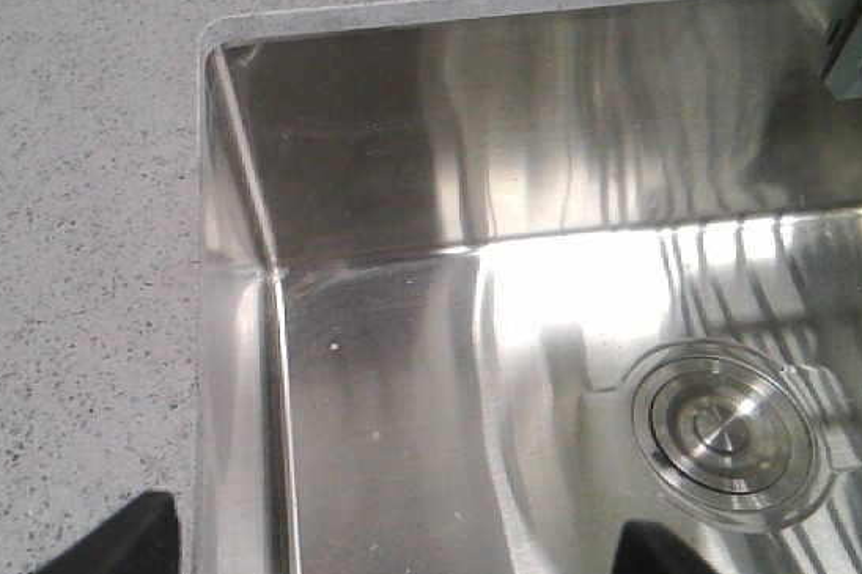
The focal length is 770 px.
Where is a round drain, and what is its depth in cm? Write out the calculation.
Location: (722, 433)
Opposite edges: (680, 346), (764, 515)
Size in pixels = sqrt((764 - 680)^2 + (515 - 346)^2) = 189 px
Real size ≈ 12.1 cm
Depth = focal length * real size / size in pixels = 770 * 12.1 / 189 = 49.3 cm
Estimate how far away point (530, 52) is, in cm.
44.3
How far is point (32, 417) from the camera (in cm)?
28.1
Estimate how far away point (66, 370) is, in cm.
29.1
